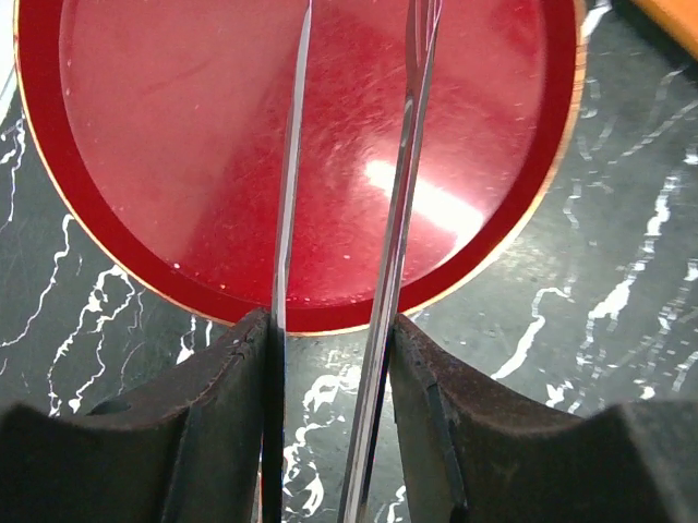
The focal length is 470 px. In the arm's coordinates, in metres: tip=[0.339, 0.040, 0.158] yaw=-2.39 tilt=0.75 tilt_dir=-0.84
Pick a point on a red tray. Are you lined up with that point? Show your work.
Red tray: pixel (156, 76)
Going straight down, the gripper lands at: (328, 265)
Offset right in the picture ~ -0.100 m
Offset up in the picture ~ 0.110 m
Picture right, in the arm's axes = (cos(yaw), sin(yaw)) = (cos(-2.39), sin(-2.39)) = (-0.731, -0.683)
Picture up, in the arm's axes = (-sin(yaw), cos(yaw)) = (0.683, -0.731)
Move = offset right * picture right + offset up * picture up = -0.100 * (-0.731, -0.683) + 0.110 * (0.683, -0.731) = (0.148, -0.012) m
Goal = tip + move = (0.339, 0.040) + (0.148, -0.012) = (0.487, 0.028) m
Distance to move = sqrt(0.148**2 + (-0.012)**2) = 0.148 m
Lined up (within 0.02 m)? 0.148 >= 0.02, so no
